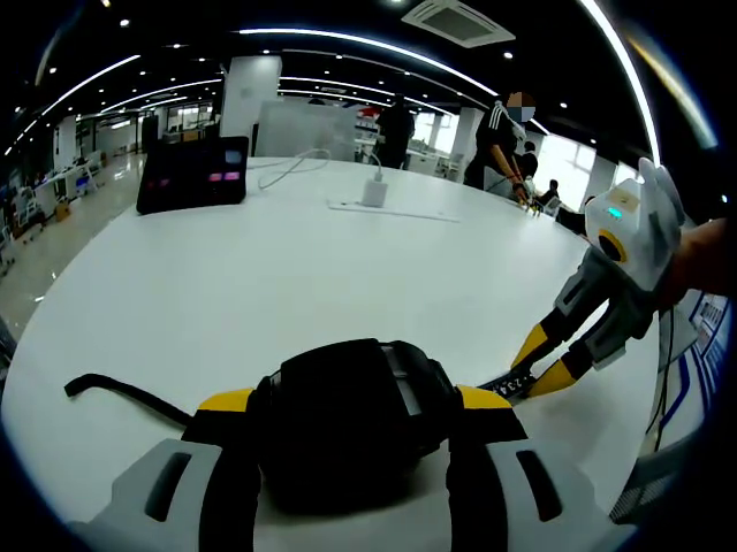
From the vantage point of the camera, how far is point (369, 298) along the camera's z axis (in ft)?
0.80

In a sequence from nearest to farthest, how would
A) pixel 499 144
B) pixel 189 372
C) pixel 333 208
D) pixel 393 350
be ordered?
pixel 393 350 → pixel 189 372 → pixel 333 208 → pixel 499 144

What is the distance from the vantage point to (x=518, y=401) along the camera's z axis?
0.16m

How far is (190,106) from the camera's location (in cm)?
323.4

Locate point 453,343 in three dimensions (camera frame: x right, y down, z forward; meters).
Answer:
(0.084, 0.059, 0.211)

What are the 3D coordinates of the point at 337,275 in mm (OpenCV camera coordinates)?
(-27, -5, 265)

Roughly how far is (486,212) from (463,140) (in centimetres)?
564.0

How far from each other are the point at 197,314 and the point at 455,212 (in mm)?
624

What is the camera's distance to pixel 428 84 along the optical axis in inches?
162.12

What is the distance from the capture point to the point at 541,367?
0.638 ft

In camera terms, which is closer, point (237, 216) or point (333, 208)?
point (237, 216)

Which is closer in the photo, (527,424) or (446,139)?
(527,424)

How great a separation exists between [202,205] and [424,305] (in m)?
0.41

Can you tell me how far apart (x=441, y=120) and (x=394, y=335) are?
21.987ft

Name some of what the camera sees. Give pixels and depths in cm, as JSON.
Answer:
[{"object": "tape measure case", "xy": [346, 419], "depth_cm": 6.5}]

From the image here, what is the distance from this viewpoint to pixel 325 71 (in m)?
4.08

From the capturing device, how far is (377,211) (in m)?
0.46

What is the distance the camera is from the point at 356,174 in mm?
763
